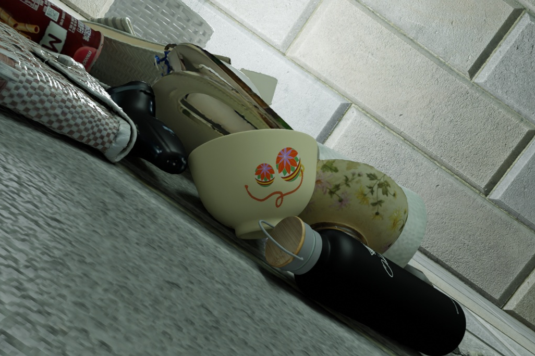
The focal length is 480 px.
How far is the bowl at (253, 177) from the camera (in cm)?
42.5
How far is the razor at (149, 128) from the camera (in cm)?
44.1
